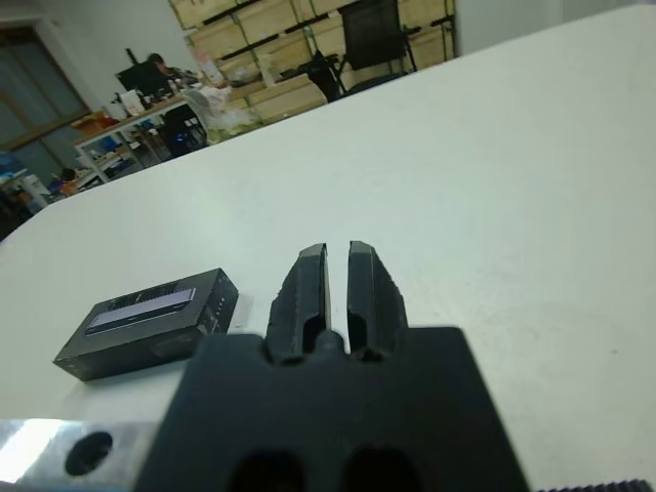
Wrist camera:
[request] At what distance from the camera does point (168,76) appear (centimetres)?
[reply] 358
[request] At what distance from the camera does point (484,79) appear (centimetres)?
[reply] 44
[request] At what distance from the camera does point (600,337) appear (centimetres)?
[reply] 13
[request] At what distance from the camera does point (455,55) appear (centimetres)?
[reply] 239
[request] At what distance from the camera does point (346,72) appear (centimetres)?
[reply] 235
